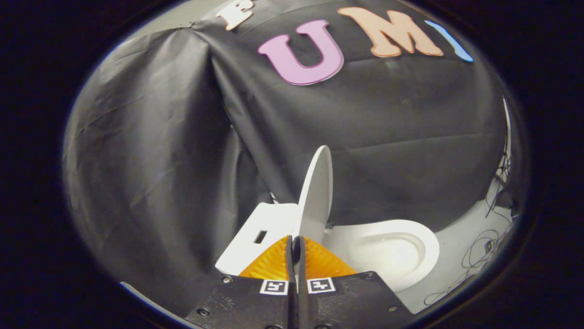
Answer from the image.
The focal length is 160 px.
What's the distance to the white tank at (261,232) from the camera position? 42.4 centimeters
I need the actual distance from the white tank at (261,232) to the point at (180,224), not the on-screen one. 29.5 centimeters
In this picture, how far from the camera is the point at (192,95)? 44.9 centimeters
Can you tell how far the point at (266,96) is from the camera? 52.8 centimeters
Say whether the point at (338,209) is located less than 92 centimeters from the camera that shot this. yes
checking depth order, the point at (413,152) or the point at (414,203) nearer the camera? the point at (413,152)
